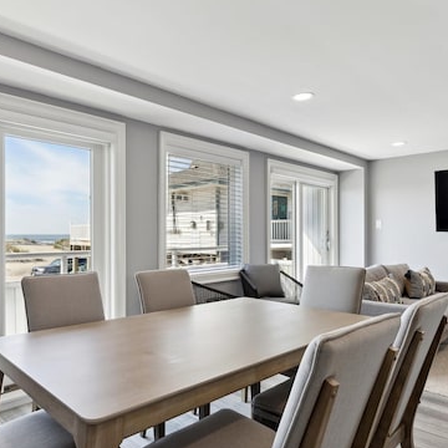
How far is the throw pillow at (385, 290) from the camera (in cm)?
352.9
